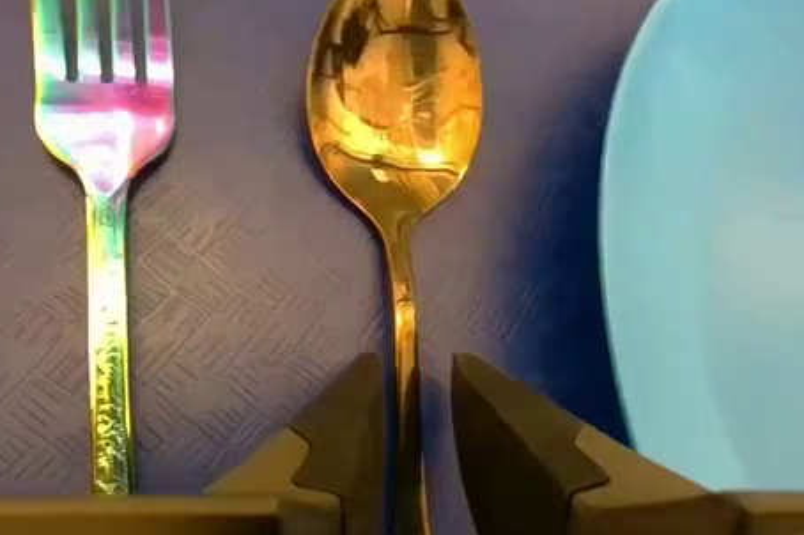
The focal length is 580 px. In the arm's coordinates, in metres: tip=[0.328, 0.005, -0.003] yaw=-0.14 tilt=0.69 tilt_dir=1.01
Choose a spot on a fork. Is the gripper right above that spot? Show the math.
Fork: pixel (107, 222)
Going straight down, the gripper lands at: (412, 380)
Error right in the picture ≈ -0.057 m
Error up in the picture ≈ 0.026 m
Picture right, in the arm's axes = (cos(yaw), sin(yaw)) = (cos(-0.14), sin(-0.14)) = (0.990, -0.140)
Picture up, in the arm's axes = (-sin(yaw), cos(yaw)) = (0.140, 0.990)
Move = error right · picture right + error up · picture up = -0.057 · (0.990, -0.140) + 0.026 · (0.140, 0.990) = (-0.053, 0.034) m
Target = tip + move = (0.328, 0.005) + (-0.053, 0.034) = (0.275, 0.039) m
Distance to move = √((-0.053)² + 0.034²) = 0.063 m
Lined up (within 0.02 m)? 0.063 ≥ 0.02, so no
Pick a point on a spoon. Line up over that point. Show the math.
Spoon: pixel (395, 78)
Going straight down, the gripper lands at: (412, 380)
Error right in the picture ≈ -0.006 m
Error up in the picture ≈ 0.059 m
Picture right, in the arm's axes = (cos(yaw), sin(yaw)) = (cos(-0.14), sin(-0.14)) = (0.990, -0.140)
Picture up, in the arm's axes = (-sin(yaw), cos(yaw)) = (0.140, 0.990)
Move = error right · picture right + error up · picture up = -0.006 · (0.990, -0.140) + 0.059 · (0.140, 0.990) = (0.002, 0.059) m
Target = tip + move = (0.328, 0.005) + (0.002, 0.059) = (0.330, 0.064) m
Distance to move = √(0.002² + 0.059²) = 0.059 m
Lined up already (within 0.02 m)? 0.059 ≥ 0.02, so no
